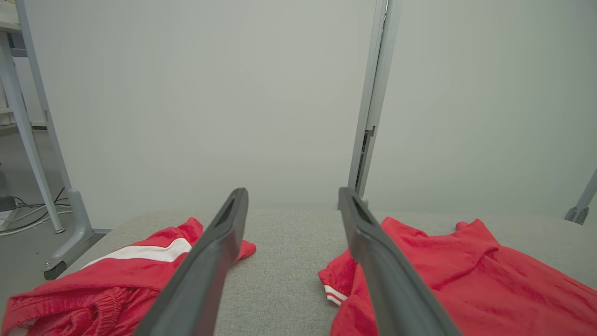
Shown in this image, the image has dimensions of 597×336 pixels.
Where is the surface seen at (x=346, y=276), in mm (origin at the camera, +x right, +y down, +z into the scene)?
(58, 121, 281)

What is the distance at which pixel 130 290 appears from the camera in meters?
0.23

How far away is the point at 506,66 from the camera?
0.70 m

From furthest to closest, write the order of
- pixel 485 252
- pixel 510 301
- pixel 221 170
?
pixel 221 170 > pixel 485 252 > pixel 510 301

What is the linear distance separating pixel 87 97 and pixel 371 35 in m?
0.86

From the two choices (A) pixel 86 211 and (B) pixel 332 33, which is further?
(A) pixel 86 211

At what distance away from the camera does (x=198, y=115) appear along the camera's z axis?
0.70 metres

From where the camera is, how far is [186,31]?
0.62 m

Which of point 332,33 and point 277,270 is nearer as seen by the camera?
point 277,270

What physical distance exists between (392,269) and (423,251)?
1.067 feet

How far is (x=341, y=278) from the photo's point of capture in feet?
0.92

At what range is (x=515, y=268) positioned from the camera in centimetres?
32.8

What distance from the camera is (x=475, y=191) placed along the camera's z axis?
0.86 meters

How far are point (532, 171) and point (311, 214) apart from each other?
945 mm

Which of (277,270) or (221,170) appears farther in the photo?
(221,170)

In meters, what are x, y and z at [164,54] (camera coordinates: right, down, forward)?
(-0.380, -0.350, 0.634)

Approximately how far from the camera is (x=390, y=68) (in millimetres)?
686

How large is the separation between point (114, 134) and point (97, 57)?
22.4cm

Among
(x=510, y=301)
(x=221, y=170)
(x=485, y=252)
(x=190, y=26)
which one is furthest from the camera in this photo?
(x=221, y=170)

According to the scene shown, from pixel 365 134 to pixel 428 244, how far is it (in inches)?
19.74

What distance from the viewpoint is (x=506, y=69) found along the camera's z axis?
699 millimetres

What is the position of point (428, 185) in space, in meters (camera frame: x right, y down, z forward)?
(0.479, 0.026, 0.844)

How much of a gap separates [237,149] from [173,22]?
15.21 inches
